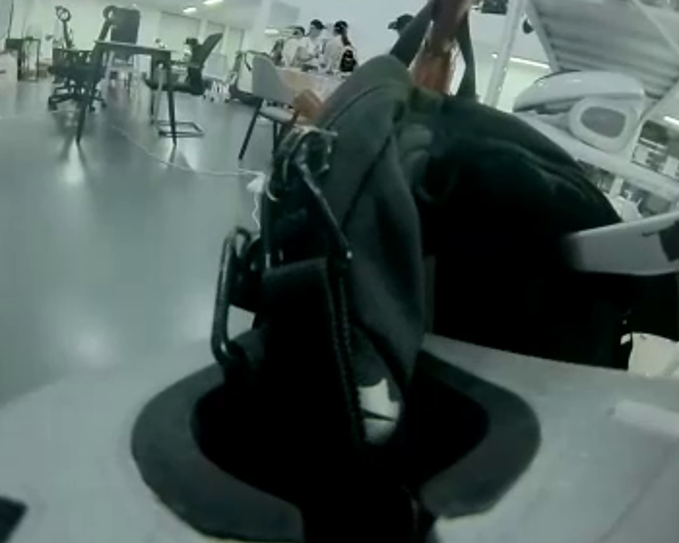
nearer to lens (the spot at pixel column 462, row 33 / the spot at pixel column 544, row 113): spot at pixel column 462, row 33
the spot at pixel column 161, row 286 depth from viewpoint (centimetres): 96.1
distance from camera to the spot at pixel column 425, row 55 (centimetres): 14.6
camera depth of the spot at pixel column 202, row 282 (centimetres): 102.7
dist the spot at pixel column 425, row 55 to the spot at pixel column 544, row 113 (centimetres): 81.4
